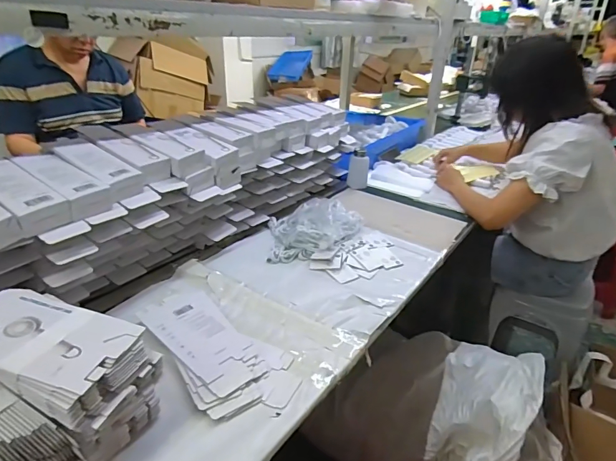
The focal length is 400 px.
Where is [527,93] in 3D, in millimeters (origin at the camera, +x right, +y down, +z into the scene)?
(558, -348, 1019)

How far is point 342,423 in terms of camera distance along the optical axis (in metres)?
1.134

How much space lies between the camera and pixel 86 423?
40.2 cm

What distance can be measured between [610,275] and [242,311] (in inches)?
72.81

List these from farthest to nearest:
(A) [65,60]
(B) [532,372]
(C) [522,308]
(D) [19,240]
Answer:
(A) [65,60], (C) [522,308], (B) [532,372], (D) [19,240]

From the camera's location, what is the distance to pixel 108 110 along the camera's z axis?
66.50 inches

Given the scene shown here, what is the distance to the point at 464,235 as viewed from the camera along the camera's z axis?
3.413ft

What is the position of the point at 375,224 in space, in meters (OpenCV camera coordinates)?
(0.176, -0.015, 1.042)

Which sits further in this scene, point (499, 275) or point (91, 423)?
point (499, 275)

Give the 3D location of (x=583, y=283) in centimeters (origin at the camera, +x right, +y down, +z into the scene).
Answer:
(85.9, 16.6, 124.8)

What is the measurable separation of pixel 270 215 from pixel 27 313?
2.065 ft

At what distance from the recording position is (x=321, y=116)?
1079mm

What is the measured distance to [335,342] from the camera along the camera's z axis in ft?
2.200

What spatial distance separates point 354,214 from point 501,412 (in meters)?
0.532

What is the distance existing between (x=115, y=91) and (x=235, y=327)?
1.467 metres

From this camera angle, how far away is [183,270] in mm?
812

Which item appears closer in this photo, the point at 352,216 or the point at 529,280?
the point at 352,216

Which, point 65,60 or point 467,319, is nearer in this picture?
point 65,60

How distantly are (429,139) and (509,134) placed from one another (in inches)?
26.71

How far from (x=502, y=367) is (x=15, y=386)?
3.029ft

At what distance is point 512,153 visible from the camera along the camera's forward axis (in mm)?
1099

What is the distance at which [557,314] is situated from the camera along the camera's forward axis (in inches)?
49.56

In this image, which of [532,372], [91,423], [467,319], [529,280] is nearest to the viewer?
[91,423]
